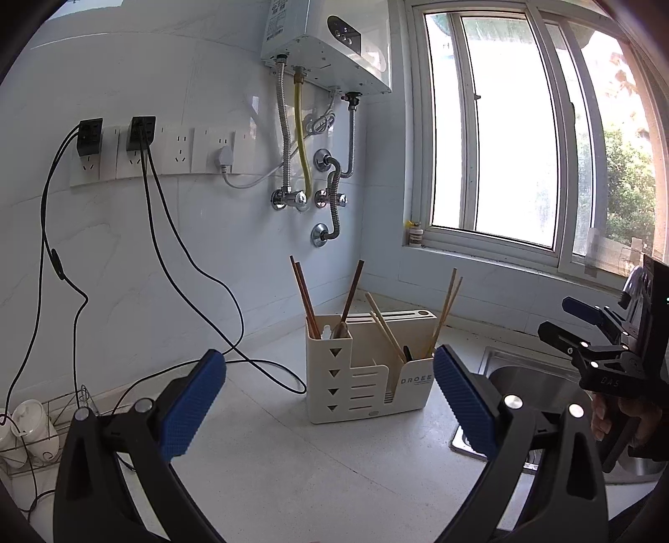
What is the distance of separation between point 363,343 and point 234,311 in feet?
0.99

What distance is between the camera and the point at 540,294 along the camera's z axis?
538 millimetres

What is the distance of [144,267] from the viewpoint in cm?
35.8

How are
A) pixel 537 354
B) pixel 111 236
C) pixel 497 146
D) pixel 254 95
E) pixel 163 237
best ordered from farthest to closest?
pixel 497 146
pixel 537 354
pixel 254 95
pixel 163 237
pixel 111 236

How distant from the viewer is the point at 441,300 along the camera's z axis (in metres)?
0.74

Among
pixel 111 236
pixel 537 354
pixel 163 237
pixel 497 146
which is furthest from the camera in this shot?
pixel 497 146

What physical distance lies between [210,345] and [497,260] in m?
0.79

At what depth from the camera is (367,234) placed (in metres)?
0.85

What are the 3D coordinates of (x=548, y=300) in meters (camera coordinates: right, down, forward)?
(0.603, 0.056, 0.522)

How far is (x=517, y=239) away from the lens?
2.144ft

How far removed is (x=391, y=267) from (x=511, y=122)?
661mm

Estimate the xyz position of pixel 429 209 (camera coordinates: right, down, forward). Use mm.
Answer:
(318, -230, 769)

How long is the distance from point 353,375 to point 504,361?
17.84 inches

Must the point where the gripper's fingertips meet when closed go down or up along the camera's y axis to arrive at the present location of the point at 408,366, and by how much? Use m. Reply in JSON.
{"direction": "down", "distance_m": 0.096}

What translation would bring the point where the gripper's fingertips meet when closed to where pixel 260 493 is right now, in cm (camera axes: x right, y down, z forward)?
(-9.2, 24.5, 11.0)

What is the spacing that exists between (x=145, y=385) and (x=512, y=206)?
1068 mm

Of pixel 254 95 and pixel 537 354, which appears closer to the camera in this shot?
pixel 254 95

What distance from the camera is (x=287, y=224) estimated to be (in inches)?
23.63

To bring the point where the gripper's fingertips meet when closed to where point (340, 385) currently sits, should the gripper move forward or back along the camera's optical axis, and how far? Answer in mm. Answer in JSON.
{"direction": "forward", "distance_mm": 223}

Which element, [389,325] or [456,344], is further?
[456,344]

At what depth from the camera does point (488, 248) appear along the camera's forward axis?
671 mm

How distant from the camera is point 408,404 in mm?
391

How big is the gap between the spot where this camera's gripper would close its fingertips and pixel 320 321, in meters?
0.27

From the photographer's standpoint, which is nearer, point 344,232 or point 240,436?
point 240,436

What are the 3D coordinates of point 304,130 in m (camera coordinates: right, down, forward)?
(-0.064, -0.361, 0.542)

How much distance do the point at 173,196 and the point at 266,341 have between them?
0.40 m

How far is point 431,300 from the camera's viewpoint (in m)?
0.76
